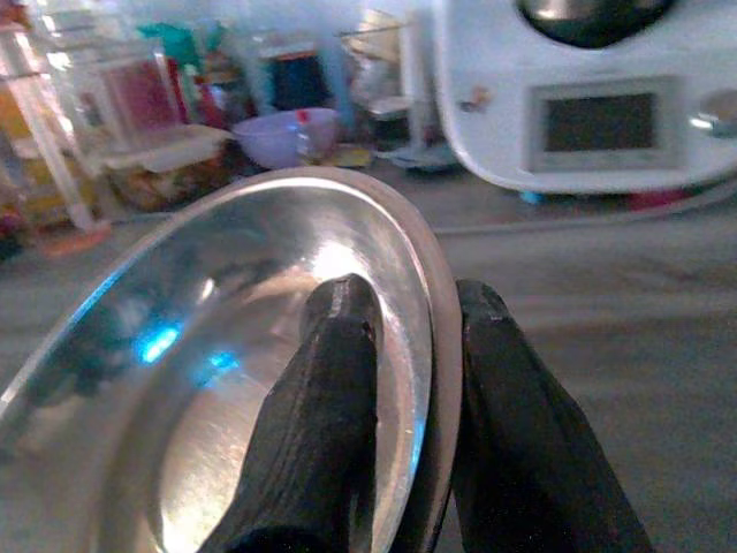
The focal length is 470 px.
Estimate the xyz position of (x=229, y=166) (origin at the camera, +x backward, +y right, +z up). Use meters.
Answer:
(-0.559, -0.167, 0.126)

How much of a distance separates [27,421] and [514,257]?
0.293m

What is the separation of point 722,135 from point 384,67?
1.276 feet

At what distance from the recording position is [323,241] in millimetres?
147

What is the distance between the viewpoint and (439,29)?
1.479ft

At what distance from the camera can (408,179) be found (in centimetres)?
51.0

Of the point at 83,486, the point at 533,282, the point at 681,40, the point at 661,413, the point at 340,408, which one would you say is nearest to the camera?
the point at 340,408

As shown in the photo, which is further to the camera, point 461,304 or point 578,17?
point 578,17

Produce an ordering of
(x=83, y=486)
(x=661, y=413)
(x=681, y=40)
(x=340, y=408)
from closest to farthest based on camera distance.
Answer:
(x=340, y=408)
(x=83, y=486)
(x=661, y=413)
(x=681, y=40)

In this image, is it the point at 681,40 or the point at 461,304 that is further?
the point at 681,40

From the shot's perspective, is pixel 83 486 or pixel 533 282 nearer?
pixel 83 486

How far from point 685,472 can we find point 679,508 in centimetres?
1.7

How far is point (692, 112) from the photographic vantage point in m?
0.365

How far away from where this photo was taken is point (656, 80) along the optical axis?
14.91 inches

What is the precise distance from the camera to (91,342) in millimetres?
173

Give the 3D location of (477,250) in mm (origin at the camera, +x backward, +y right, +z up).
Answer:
(-356, 84, 15)

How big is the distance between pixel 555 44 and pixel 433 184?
168 mm

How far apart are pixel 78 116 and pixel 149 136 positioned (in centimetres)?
9.4

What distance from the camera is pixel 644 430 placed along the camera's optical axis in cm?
19.5

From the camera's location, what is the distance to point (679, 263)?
0.985 feet

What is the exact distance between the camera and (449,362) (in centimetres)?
7.5

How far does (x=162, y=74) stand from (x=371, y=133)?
26.6 centimetres

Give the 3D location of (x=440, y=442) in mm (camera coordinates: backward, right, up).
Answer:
(-69, 11, -26)
